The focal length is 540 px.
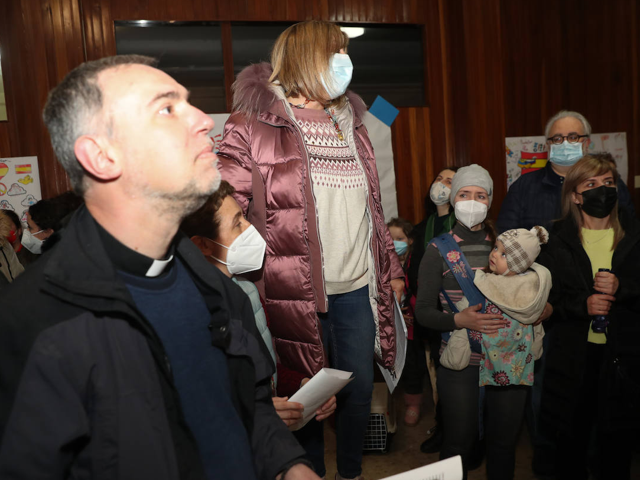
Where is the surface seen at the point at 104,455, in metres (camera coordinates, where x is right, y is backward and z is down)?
(-0.36, -0.89, 0.36)

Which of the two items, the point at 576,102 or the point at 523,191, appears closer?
the point at 523,191

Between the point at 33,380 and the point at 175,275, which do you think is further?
the point at 175,275

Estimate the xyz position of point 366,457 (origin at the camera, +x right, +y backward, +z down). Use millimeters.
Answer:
(276, -3258, 1308)

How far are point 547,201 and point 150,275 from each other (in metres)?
2.53

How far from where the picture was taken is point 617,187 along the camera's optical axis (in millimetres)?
2749

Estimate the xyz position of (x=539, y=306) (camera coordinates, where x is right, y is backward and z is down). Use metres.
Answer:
(0.94, -2.35, 0.29)

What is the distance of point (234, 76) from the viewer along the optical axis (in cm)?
471

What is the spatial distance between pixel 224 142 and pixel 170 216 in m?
1.03

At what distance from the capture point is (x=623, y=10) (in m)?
5.84

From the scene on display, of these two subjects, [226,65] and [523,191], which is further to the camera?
[226,65]

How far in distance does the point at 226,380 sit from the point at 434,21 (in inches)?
192

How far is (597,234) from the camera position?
2.62 metres

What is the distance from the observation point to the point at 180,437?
1.01 metres

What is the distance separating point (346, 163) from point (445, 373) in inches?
40.1

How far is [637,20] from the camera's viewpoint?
5.89 m

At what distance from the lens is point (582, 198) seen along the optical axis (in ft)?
8.56

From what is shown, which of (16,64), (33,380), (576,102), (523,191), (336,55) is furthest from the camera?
(576,102)

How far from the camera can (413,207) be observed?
5.29m

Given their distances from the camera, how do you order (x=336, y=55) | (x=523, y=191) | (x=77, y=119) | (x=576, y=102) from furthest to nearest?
(x=576, y=102) → (x=523, y=191) → (x=336, y=55) → (x=77, y=119)

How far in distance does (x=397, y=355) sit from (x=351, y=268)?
0.52m

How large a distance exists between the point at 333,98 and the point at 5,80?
3.39m

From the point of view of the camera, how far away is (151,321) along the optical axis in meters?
1.06
